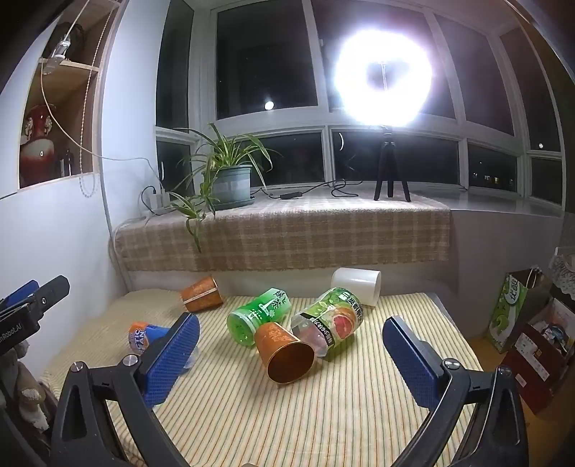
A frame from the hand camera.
Give a pixel on a tripod, and its distance along the optical axis in millimetres. Not visible? Then just say skip. 390,158, 500 mm
Find the potted plant. Give the pixel, then the depth in millimetres. Not visible? Then just say skip. 230,183, 588 mm
Give the pixel coordinates of a fruit label. Not visible? Then just say skip. 331,322
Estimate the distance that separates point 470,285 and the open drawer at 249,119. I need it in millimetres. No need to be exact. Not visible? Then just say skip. skip
